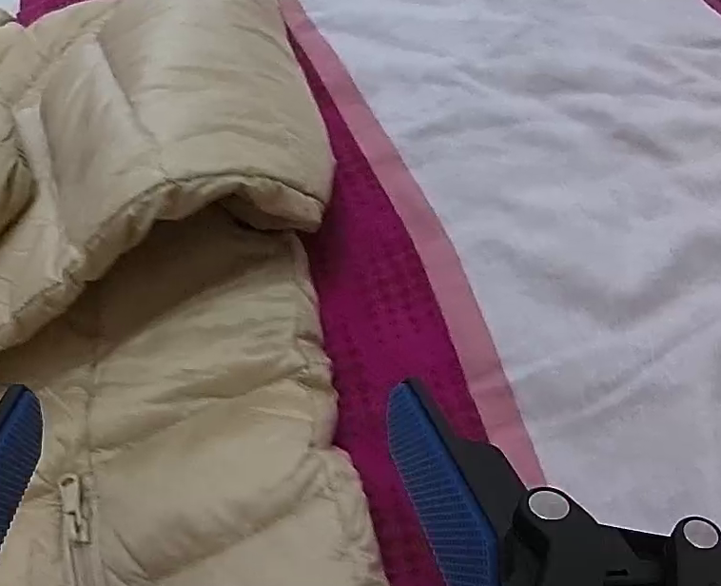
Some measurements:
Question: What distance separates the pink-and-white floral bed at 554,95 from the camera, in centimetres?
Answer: About 22.9 centimetres from the camera.

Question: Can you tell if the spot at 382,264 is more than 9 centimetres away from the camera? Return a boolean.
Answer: true

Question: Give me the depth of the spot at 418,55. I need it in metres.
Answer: It's roughly 0.254 metres from the lens.

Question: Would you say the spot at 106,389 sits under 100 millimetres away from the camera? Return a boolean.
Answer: false

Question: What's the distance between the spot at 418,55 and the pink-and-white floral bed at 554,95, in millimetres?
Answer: roughly 67 millimetres

